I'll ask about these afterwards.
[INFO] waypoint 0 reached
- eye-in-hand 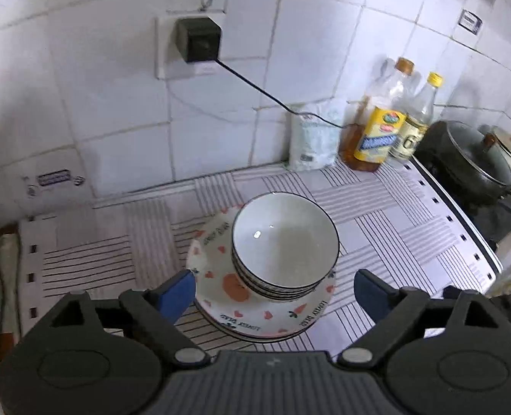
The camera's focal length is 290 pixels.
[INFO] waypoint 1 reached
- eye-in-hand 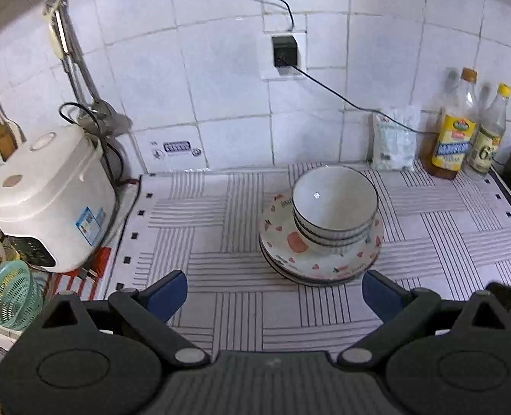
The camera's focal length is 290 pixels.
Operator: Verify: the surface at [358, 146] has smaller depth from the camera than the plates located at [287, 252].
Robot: Nope
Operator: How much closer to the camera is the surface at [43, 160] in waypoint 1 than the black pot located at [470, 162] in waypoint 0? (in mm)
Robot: 195 millimeters
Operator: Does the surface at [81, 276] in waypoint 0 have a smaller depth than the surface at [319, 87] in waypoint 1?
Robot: Yep
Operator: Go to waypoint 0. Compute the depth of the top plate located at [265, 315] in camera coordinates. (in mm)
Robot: Roughly 302 millimeters
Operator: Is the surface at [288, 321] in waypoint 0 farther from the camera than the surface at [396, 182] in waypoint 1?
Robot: Nope
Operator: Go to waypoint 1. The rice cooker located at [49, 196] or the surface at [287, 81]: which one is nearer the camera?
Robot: The rice cooker located at [49, 196]
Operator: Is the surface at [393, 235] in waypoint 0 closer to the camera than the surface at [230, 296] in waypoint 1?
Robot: Nope
